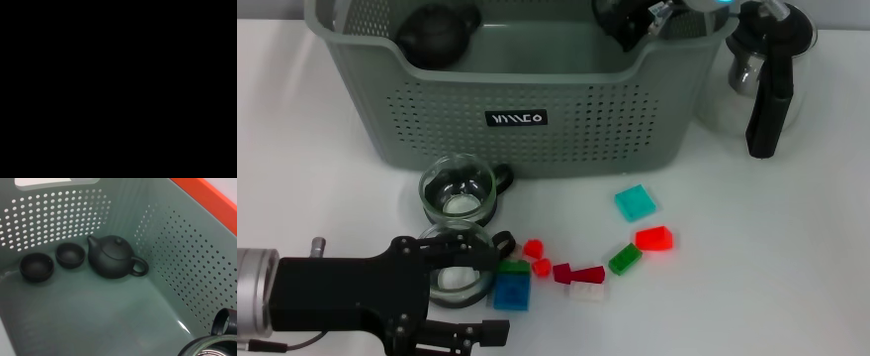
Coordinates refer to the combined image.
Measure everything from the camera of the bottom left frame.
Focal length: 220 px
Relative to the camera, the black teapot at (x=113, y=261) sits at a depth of 0.363 m.
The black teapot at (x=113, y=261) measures 0.086 m across.
